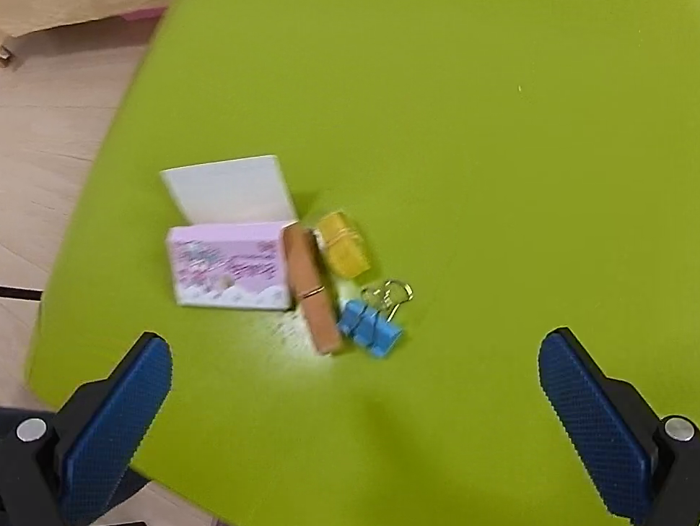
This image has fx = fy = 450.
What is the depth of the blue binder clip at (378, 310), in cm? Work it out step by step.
Actual span ≈ 3.3 cm
Edge pixels: (357, 343), (398, 281)
Apparent span = √((398 - 357)² + (343 - 281)²) = 74 px
Depth = focal length · actual span / apparent span = 450 · 3.3 / 74 = 20.1 cm
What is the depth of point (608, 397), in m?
0.075
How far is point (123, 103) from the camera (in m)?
0.297
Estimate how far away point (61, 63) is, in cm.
107.5
